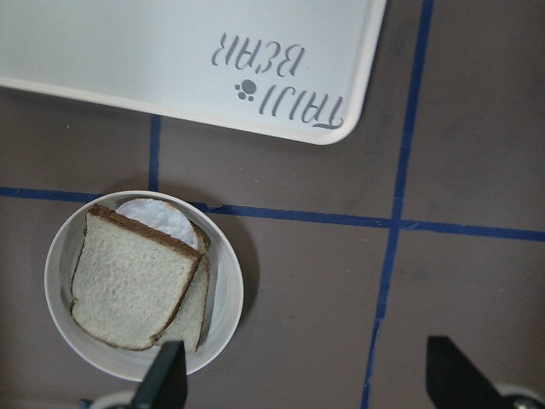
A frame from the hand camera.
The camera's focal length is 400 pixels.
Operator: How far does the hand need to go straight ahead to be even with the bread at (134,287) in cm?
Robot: ~21.2 centimetres
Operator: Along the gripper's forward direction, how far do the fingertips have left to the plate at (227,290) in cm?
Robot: ~24.2 centimetres
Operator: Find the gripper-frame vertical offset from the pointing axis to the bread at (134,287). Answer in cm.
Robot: 4.5 centimetres down
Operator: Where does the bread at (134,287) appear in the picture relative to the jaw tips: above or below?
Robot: above
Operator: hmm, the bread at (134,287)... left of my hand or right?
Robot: left
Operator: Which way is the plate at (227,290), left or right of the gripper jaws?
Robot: left
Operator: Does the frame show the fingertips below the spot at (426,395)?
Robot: no
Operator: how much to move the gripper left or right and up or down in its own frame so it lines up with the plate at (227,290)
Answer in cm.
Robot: 6.0 centimetres left; 5.8 centimetres down
